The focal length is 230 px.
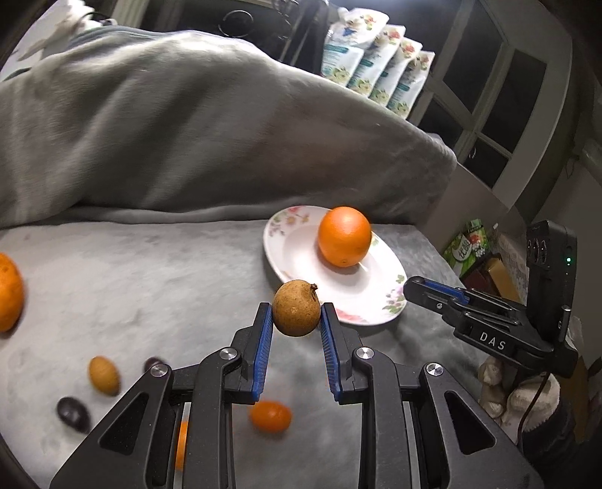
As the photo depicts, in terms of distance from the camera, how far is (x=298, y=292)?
11.3cm

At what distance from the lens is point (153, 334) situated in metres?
0.147

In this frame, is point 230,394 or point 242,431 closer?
point 230,394

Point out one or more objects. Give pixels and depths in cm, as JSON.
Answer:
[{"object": "floral plate", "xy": [301, 256], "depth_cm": 26.4}, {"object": "round brown fruit", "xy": [297, 309], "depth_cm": 10.8}, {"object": "large orange", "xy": [344, 236], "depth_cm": 24.1}]

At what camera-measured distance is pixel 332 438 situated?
0.429 ft

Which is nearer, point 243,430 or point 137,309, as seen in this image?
point 243,430

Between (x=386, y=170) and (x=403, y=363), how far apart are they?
0.280 m

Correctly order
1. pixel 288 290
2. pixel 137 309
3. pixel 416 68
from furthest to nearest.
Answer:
1. pixel 416 68
2. pixel 137 309
3. pixel 288 290

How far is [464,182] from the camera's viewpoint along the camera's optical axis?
467mm

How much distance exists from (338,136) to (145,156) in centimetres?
22.5

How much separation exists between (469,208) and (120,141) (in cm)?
83.5

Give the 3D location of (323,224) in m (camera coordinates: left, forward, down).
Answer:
(-0.030, 0.258, -0.029)

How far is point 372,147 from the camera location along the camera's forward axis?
292mm

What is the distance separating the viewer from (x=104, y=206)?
0.664 feet

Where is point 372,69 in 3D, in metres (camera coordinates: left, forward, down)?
(-0.159, 0.355, -0.378)

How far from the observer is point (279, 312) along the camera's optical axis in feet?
0.363

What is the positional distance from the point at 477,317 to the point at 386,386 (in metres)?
0.108

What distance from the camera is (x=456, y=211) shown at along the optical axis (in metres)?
0.561
